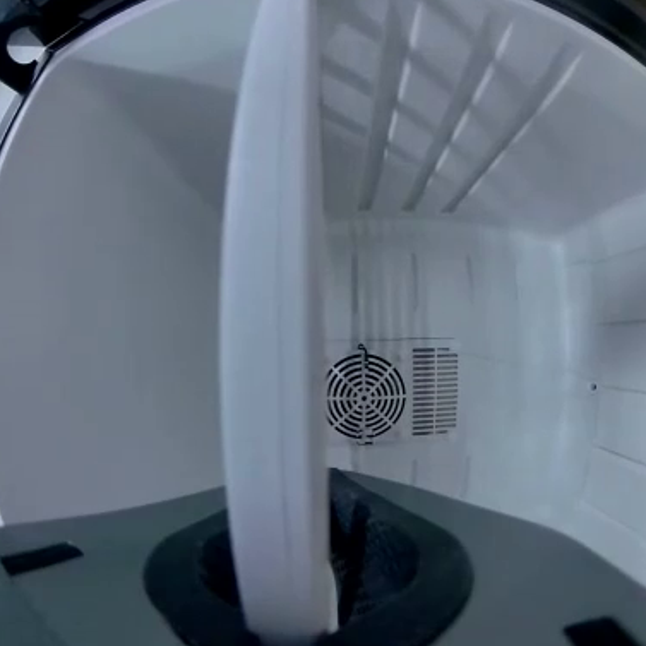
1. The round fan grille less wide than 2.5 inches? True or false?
false
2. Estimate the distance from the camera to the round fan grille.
About 9.5 inches.
